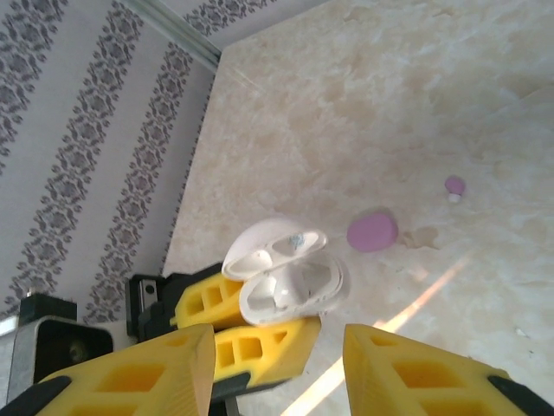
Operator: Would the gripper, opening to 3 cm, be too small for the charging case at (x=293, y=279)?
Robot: Yes
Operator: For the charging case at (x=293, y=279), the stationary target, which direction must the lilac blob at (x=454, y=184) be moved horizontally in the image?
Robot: Left
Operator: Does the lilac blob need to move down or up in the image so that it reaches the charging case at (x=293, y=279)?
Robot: Down
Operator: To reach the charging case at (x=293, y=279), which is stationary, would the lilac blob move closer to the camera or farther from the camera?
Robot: Closer
